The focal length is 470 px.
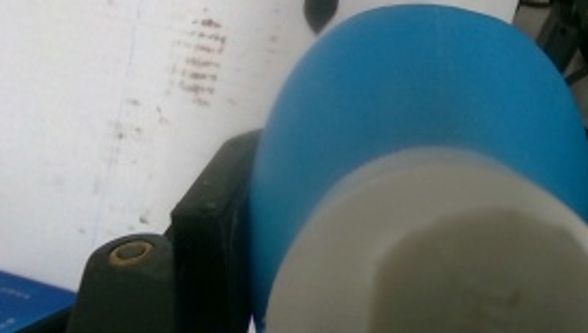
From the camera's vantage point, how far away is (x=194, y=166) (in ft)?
1.370

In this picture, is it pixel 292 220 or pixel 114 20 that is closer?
pixel 292 220

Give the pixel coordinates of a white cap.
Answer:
(449, 282)

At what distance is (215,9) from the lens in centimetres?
39.2

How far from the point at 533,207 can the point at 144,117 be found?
0.399m

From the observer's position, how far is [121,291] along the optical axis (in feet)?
0.226

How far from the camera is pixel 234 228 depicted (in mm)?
83

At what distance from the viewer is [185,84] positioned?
0.407 m

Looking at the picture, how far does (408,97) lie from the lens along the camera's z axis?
72mm

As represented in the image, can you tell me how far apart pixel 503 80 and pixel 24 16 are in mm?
453

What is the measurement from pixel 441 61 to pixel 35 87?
0.438 m

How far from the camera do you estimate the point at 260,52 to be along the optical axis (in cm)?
39.1

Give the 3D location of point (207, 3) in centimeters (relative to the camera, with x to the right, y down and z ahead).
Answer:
(-7.2, -13.7, 39.3)

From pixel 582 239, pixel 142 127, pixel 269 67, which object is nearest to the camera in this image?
pixel 582 239

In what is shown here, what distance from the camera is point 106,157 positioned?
0.430 metres

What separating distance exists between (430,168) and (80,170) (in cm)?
42.9

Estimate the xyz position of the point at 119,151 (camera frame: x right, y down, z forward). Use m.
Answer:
(-0.150, -0.014, 0.427)

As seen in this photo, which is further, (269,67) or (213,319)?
(269,67)
